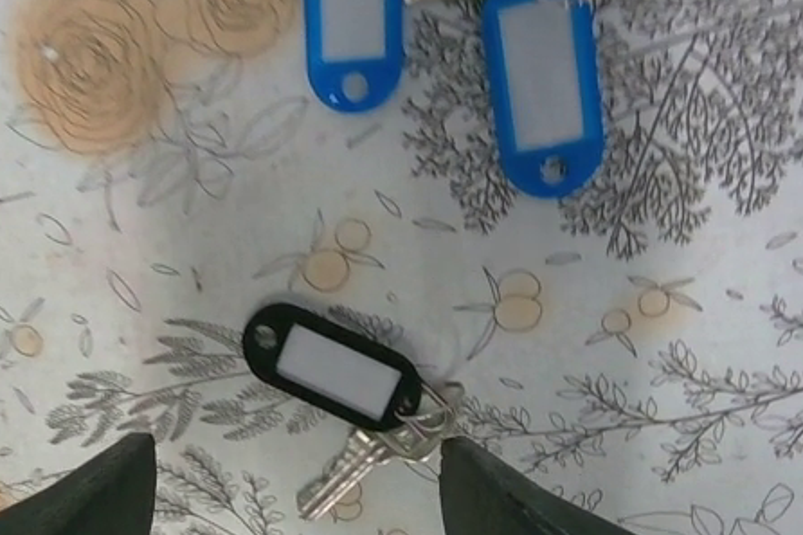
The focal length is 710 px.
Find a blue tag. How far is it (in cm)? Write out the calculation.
Position in the image: (535, 15)
Endpoints: (490, 84), (597, 73)
Apparent size = sqrt((597 - 490)^2 + (84 - 73)^2) = 108 px
True size ≈ 2.2 cm
Depth = focal length * true size / apparent size = 710 * 2.2 / 108 = 14.5 cm
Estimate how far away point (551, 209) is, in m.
0.160
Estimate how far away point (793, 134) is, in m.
0.146
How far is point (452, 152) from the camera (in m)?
0.161
